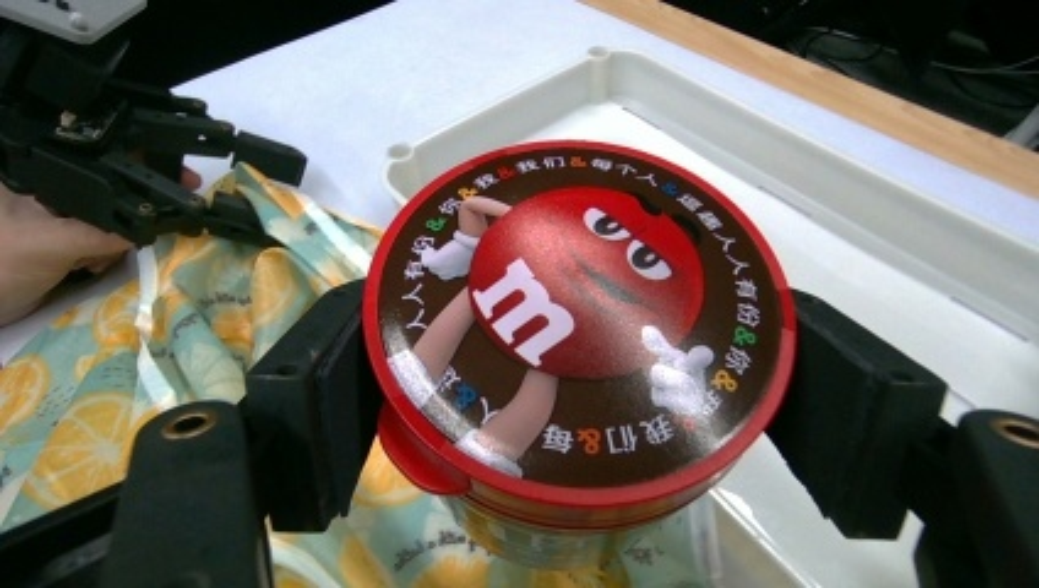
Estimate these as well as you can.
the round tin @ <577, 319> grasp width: 6 centimeters
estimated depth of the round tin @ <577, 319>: 8 centimeters
